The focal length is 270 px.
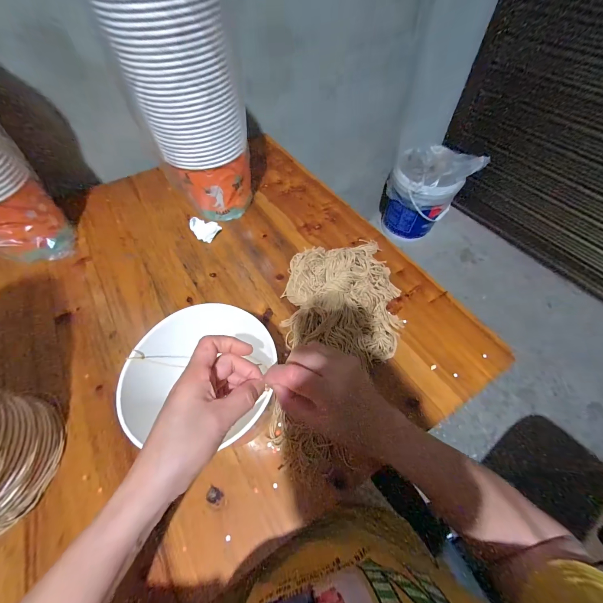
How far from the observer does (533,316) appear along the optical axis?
47.67 inches

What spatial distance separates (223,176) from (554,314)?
1528 millimetres

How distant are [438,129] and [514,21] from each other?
434 millimetres

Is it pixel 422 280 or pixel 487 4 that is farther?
pixel 487 4

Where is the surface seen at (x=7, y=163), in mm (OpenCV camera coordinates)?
(-512, -240, 467)

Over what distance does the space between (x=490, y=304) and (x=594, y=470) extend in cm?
83.2

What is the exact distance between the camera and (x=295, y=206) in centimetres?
62.3

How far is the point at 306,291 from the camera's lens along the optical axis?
1.453ft

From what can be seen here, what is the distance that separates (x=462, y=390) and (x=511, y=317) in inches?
45.29

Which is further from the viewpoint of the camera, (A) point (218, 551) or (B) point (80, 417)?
(B) point (80, 417)

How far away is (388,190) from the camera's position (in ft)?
4.46

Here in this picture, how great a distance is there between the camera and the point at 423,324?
45.4 cm

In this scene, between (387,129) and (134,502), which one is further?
(387,129)

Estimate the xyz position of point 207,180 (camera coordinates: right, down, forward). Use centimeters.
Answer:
(-18.3, -23.6, 52.1)

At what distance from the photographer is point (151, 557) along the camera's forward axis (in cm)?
31.2

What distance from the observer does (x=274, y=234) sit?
0.58m

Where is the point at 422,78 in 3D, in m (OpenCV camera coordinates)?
(0.484, -0.893, 1.070)

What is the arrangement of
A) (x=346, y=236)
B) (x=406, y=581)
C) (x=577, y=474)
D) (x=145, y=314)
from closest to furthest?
(x=406, y=581) < (x=145, y=314) < (x=346, y=236) < (x=577, y=474)

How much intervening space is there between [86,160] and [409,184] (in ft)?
3.75

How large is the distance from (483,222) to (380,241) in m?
1.41

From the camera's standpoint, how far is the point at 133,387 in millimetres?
287

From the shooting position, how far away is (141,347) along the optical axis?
1.009ft

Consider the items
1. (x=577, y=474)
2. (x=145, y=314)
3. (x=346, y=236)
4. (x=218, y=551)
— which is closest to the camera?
(x=218, y=551)
